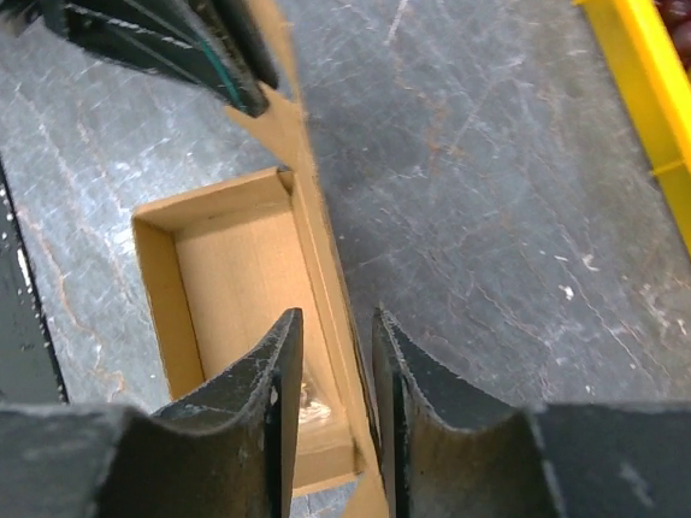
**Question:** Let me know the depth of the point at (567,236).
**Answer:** Roughly 315mm from the viewpoint.

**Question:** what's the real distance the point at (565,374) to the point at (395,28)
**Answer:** It's about 263mm.

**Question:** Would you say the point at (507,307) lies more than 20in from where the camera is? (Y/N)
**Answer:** N.

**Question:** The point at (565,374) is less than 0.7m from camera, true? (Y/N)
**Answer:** Y.

